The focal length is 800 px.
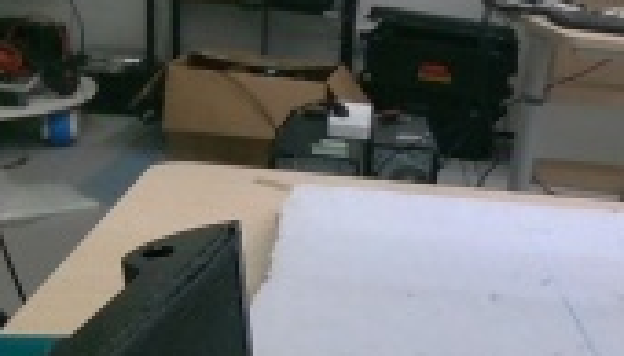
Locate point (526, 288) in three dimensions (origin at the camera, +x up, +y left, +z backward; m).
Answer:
(-0.051, -0.099, -0.358)

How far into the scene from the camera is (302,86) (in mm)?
2626

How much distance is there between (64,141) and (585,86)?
1.761 m

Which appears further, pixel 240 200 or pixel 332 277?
pixel 240 200

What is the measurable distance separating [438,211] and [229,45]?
9.948 feet

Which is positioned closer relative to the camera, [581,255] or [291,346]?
[291,346]

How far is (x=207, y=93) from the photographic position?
8.847 ft

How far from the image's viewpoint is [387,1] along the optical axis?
10.882 ft

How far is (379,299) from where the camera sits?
0.343 m

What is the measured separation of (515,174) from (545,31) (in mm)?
513

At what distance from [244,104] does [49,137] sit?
2.240 ft

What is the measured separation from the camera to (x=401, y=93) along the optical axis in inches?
114.17

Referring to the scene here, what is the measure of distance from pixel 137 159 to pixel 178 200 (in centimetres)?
231.3

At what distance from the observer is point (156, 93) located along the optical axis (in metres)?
3.152

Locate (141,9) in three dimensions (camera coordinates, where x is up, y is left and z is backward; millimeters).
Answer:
(656, 644, -3382)

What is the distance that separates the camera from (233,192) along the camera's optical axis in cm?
51.7

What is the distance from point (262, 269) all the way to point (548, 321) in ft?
0.500

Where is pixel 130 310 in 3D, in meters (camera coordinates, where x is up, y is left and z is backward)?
(-0.013, 0.017, -0.079)

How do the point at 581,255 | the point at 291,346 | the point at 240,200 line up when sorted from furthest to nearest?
the point at 240,200
the point at 581,255
the point at 291,346

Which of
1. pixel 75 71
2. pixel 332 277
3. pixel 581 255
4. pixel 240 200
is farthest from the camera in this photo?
pixel 75 71

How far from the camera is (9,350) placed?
90mm

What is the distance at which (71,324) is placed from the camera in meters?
0.364
